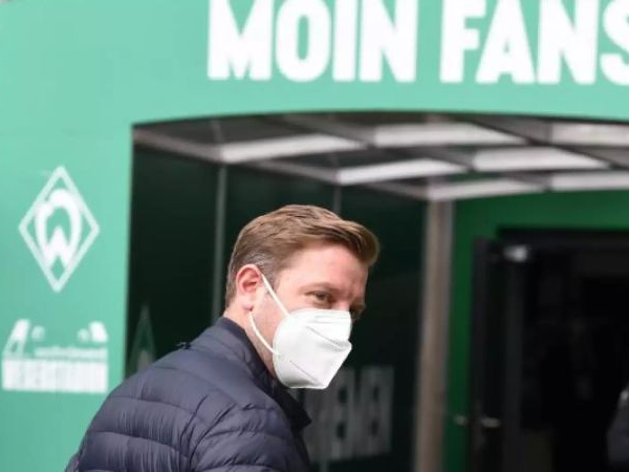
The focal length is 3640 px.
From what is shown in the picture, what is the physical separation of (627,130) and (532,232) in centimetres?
638

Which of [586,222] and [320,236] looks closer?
[320,236]

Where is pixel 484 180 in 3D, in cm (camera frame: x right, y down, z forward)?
(86, -28, 1838)

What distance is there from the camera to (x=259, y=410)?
553 cm

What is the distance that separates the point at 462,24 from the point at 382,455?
7471mm

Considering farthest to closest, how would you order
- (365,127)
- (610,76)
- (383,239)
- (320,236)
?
(383,239)
(365,127)
(610,76)
(320,236)

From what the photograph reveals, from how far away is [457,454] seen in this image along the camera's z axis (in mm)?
19990

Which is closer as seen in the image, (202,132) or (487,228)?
(202,132)

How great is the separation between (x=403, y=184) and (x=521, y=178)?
2.56ft

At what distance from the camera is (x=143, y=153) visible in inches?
503

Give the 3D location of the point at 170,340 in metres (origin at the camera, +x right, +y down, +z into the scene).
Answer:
(-0.54, 0.39, 13.64)

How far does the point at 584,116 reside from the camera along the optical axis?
36.9 feet

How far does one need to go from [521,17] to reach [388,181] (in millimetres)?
6392

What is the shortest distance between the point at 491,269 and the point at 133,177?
247 inches

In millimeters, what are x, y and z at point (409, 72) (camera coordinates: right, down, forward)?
(304, -522, 11644)

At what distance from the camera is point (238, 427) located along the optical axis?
547 centimetres

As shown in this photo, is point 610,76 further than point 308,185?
No

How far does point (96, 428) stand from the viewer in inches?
233

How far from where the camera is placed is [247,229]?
5975 mm

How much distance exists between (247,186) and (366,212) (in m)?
2.61

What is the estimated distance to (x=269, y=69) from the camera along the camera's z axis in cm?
1188

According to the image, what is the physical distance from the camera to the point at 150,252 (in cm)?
1309

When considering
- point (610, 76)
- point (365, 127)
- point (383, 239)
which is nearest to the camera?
point (610, 76)
